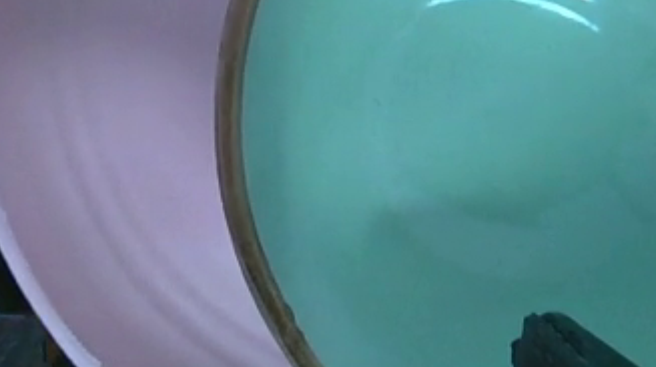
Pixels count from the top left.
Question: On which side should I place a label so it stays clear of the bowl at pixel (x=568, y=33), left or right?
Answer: left

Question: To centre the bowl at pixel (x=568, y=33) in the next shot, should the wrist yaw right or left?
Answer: right

